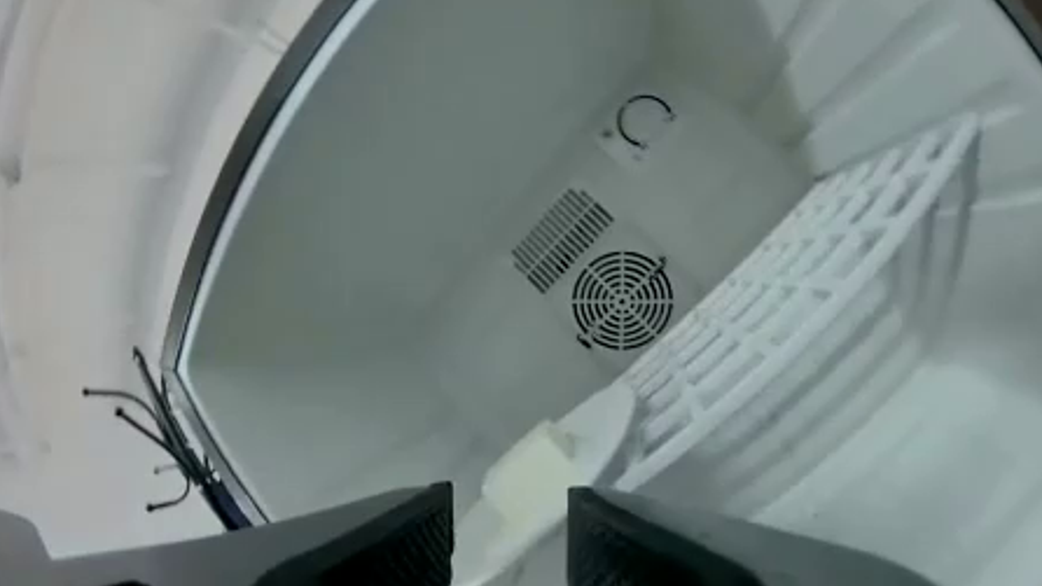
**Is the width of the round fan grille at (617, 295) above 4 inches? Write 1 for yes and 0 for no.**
0

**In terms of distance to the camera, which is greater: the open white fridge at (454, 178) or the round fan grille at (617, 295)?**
the round fan grille

